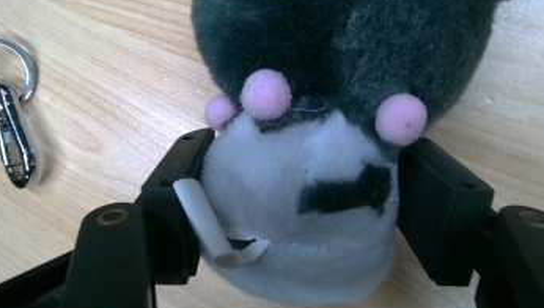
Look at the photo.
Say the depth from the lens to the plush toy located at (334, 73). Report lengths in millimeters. Around 71 millimeters
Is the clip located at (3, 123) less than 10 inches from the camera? Yes
